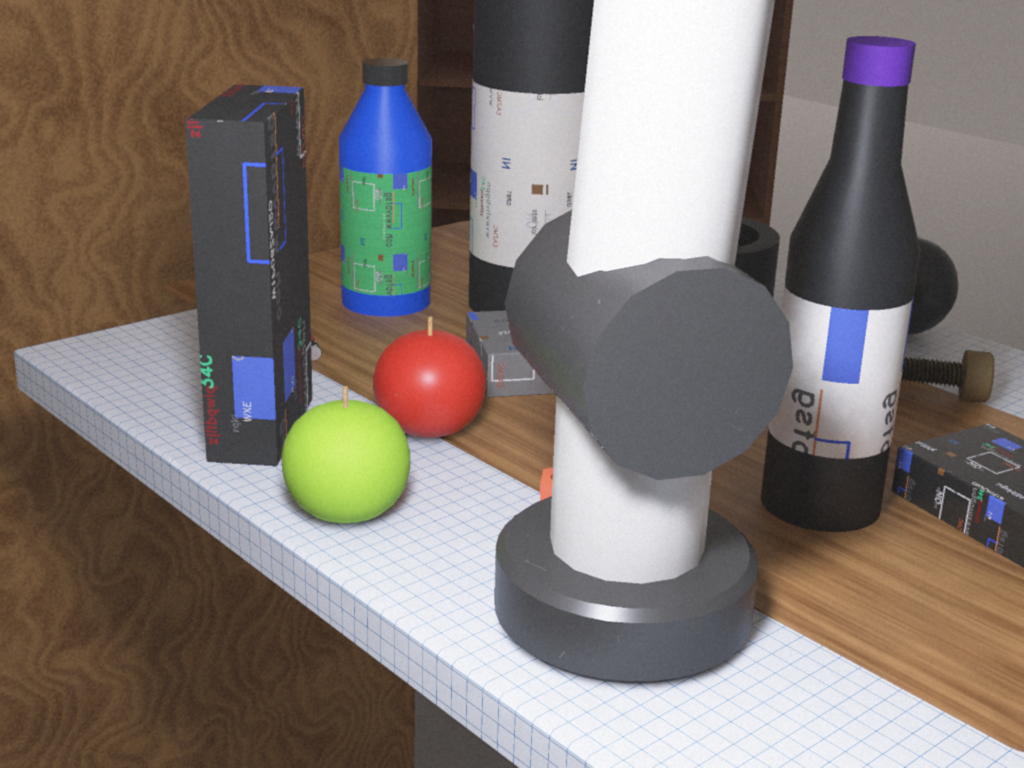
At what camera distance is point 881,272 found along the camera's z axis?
625 mm

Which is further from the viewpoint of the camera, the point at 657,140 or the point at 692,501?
the point at 692,501

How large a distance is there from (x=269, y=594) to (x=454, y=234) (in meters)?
0.51

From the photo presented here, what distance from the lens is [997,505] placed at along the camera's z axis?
65.6 centimetres

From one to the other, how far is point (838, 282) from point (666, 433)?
15.7cm

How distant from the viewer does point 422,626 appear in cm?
59.1

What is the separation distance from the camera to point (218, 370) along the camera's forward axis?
0.71m

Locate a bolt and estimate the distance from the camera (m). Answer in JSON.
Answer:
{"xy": [954, 374], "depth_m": 0.826}

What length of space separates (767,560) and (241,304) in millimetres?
286

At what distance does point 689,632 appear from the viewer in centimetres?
54.6

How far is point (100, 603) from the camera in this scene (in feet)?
4.28

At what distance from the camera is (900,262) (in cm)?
62.7

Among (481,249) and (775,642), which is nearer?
(775,642)

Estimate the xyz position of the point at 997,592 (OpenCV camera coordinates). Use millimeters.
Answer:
(220, 95, 629)

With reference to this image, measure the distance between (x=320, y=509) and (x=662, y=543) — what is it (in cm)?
17.9

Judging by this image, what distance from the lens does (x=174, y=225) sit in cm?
123.0

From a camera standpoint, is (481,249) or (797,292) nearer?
(797,292)

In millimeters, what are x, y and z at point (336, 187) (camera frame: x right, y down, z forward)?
(-169, -189, 1334)
